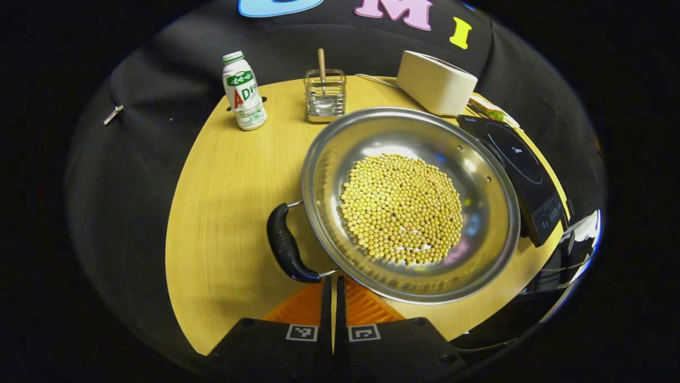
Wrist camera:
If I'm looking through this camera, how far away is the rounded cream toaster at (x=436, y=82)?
31.6 centimeters
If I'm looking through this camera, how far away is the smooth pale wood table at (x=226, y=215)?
21.4 centimeters
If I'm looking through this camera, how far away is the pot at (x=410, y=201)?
23.1 centimeters
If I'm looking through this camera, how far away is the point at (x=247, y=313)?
14.2 centimeters
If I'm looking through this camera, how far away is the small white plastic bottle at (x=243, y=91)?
24.4 centimeters
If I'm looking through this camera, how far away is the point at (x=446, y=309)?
15.4 centimeters
